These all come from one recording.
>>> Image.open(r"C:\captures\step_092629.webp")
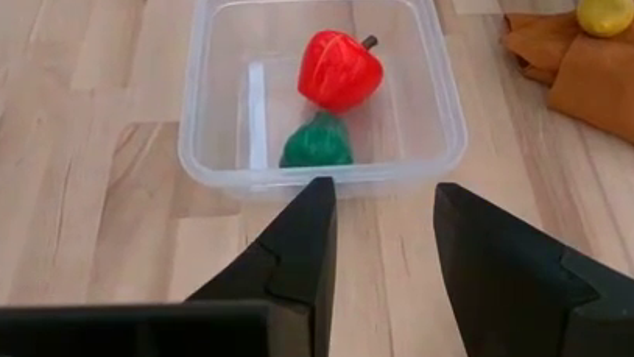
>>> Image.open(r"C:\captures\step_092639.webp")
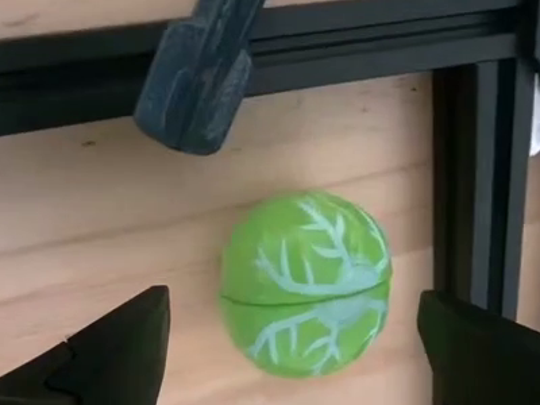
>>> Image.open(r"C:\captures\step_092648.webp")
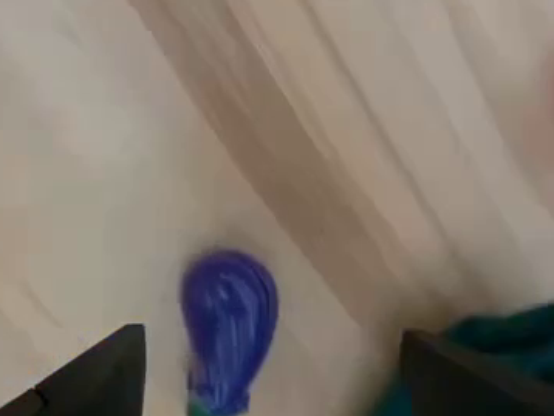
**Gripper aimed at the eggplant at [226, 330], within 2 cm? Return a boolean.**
False

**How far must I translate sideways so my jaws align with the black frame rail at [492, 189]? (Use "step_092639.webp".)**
Right by 7.1 cm

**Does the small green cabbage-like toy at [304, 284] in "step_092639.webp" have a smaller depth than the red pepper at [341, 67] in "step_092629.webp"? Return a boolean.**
True

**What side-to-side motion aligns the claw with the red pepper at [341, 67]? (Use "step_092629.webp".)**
Left by 0.5 cm

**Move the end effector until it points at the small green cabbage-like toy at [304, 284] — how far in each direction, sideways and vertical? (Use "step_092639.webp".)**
Right by 0.3 cm, then up by 0.5 cm

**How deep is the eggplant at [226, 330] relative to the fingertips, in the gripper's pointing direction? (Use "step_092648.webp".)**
Approximately 6.3 cm

